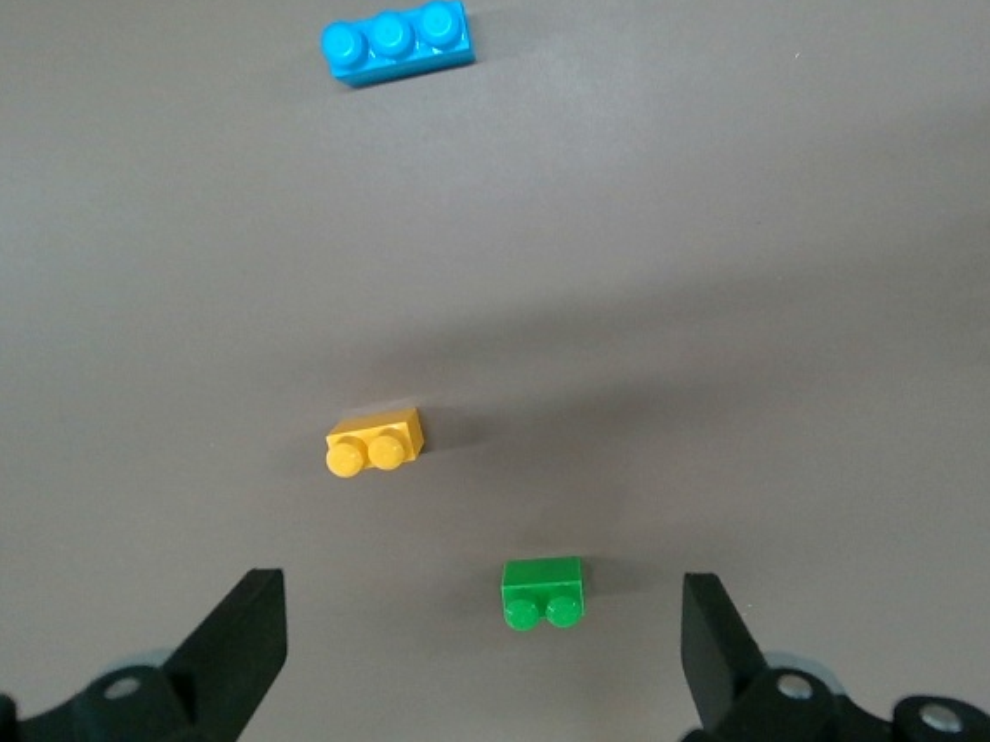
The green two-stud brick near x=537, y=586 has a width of 6.2 cm.
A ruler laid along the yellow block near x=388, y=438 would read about 7.1 cm.
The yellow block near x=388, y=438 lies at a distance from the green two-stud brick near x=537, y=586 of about 16.7 cm.
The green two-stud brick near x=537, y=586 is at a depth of 52.3 cm.
